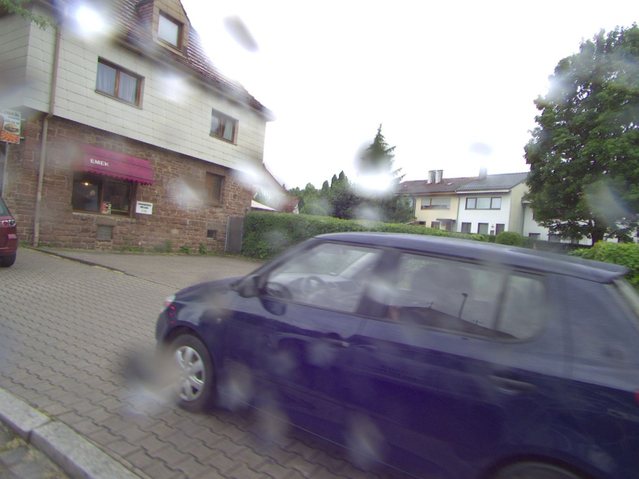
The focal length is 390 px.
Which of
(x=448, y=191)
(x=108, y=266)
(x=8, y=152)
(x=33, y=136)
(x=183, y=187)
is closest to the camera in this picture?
(x=108, y=266)

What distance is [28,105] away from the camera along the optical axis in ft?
38.2

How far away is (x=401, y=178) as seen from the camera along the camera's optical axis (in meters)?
29.7

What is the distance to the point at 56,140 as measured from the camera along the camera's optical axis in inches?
492

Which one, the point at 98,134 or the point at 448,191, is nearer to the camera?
the point at 98,134

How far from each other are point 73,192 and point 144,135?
3001 mm

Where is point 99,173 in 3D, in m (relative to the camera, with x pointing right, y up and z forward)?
(-6.81, 1.97, 12.82)

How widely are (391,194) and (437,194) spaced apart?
20967mm

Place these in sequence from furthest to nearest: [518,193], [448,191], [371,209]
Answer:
1. [448,191]
2. [518,193]
3. [371,209]

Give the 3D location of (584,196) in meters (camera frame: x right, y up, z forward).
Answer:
(18.14, 2.85, 25.81)

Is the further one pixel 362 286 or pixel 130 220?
pixel 130 220

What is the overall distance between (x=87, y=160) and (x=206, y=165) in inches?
206

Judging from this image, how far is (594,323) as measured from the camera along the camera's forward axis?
166 cm

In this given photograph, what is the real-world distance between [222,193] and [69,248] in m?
6.75

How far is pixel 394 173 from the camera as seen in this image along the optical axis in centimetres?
2991

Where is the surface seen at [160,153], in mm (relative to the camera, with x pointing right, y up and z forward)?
(-5936, 3129, 15381)

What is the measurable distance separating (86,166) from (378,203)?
1906 cm

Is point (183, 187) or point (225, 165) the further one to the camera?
point (225, 165)

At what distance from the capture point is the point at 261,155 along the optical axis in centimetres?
1959

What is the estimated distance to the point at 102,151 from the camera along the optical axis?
13194mm

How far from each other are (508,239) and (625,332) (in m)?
22.1

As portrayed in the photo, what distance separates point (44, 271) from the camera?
8.41 m

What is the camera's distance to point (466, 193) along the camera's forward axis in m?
42.8
